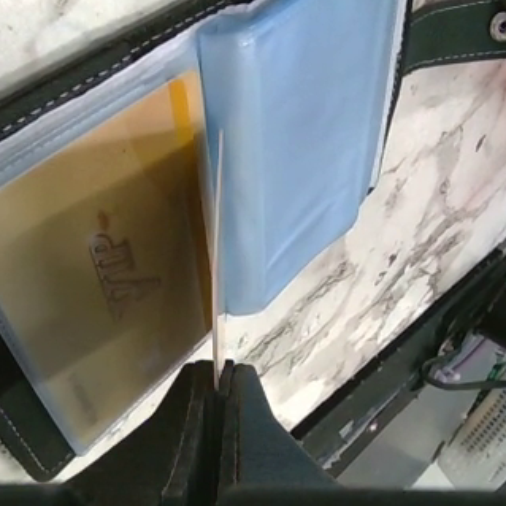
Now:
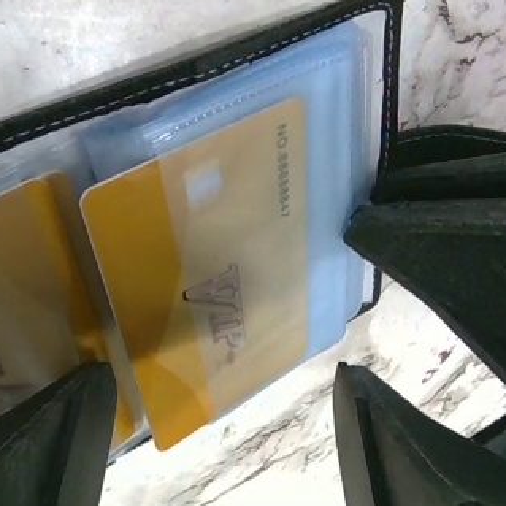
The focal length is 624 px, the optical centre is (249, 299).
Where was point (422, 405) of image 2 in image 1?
[374, 305]
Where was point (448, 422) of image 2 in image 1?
[389, 319]
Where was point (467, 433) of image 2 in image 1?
[399, 329]
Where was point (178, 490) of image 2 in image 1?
hidden
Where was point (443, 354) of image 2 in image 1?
[391, 257]
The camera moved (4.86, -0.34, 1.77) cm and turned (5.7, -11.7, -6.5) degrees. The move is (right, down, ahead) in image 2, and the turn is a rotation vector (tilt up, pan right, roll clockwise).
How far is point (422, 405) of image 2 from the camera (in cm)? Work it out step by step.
Match in image 1: (374, 305)
Lens distortion: small
Corrected for the turn = (374, 305) rotated by (-5.7, 11.7, 6.5) degrees = (510, 393)
Disparity in x = 510 − 422 = 88 px
Pixels from centre = 510 − 249 = 261 px
Depth = (focal length × move right − pixels from centre × move ahead) ÷ disparity = (624 × 4.86 − 261 × 1.77) ÷ 88 = (3032.64 − 461.97) ÷ 88 = 2570.67 ÷ 88 = 29.2 cm
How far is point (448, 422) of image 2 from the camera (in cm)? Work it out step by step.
Match in image 1: (389, 319)
Lens distortion: small
Corrected for the turn = (389, 319) rotated by (-5.7, 11.7, 6.5) degrees = (526, 410)
Disparity in x = 526 − 448 = 78 px
Pixels from centre = 526 − 249 = 277 px
Depth = (focal length × move right − pixels from centre × move ahead) ÷ disparity = (624 × 4.86 − 277 × 1.77) ÷ 78 = (3032.64 − 490.29) ÷ 78 = 2542.35 ÷ 78 = 32.6 cm
